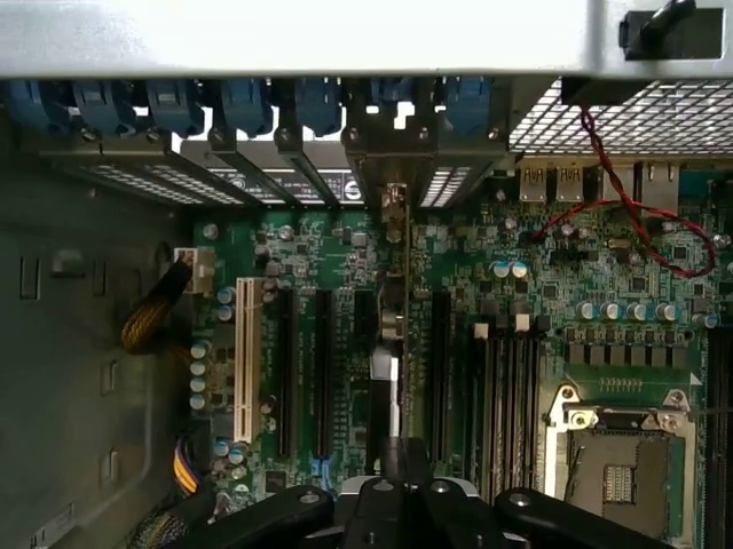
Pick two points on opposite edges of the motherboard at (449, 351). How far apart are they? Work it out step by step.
Real span: about 27.6 cm
Endpoints: (193, 332), (708, 372)
Apparent span = sqrt((708 - 193)^2 + (372 - 332)^2) = 517 px
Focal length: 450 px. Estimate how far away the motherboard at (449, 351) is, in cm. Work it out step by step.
Distance from the camera = focal length * real span / apparent span = 450 * 27.6 / 517 = 24.0 cm
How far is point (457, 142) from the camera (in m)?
0.13
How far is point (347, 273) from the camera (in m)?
0.24
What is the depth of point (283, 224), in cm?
24.7
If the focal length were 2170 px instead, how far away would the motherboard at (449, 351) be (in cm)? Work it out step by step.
Distance from the camera = focal length * real span / apparent span = 2170 * 27.6 / 517 = 115.8 cm
